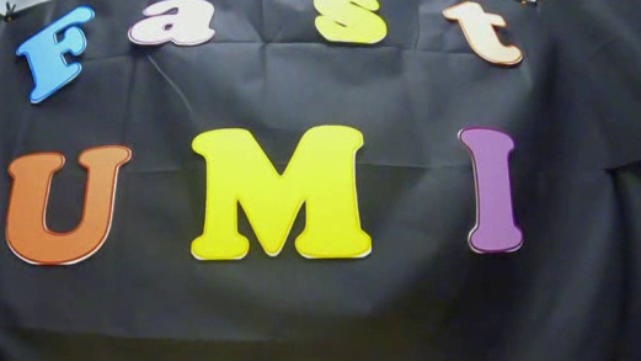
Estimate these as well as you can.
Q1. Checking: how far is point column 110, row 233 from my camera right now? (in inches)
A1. About 16.8 in.

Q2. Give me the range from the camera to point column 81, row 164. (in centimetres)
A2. Depth: 45.2 cm.

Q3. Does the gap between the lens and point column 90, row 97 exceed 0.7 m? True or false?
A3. False

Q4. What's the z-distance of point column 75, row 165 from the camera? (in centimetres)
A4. Maybe 45.1 cm.

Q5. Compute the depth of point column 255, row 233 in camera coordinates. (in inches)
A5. Roughly 18.0 in from the viewpoint.

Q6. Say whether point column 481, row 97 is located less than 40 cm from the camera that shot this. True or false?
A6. False

